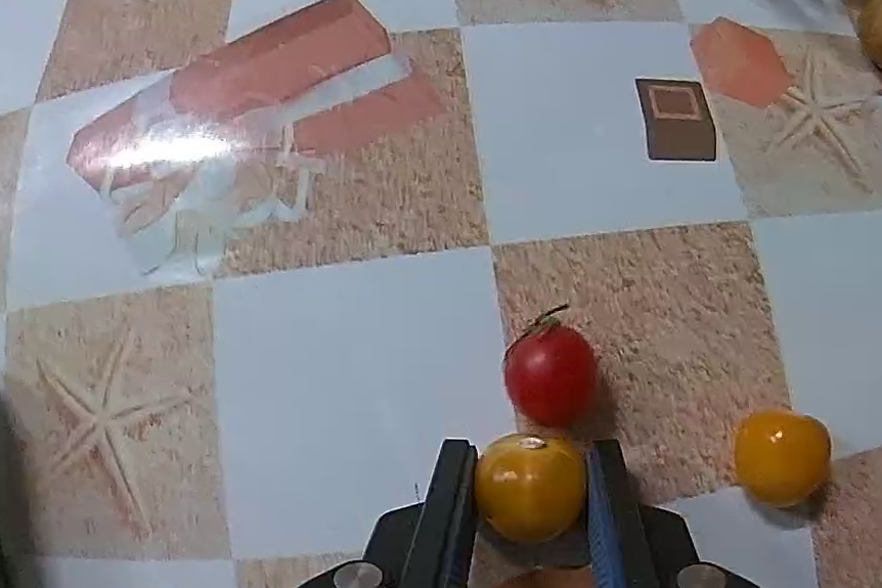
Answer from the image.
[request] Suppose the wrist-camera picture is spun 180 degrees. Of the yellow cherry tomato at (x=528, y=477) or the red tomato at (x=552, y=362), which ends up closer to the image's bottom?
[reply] the red tomato
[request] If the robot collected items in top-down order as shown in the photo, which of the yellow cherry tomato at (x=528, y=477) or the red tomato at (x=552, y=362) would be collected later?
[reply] the yellow cherry tomato
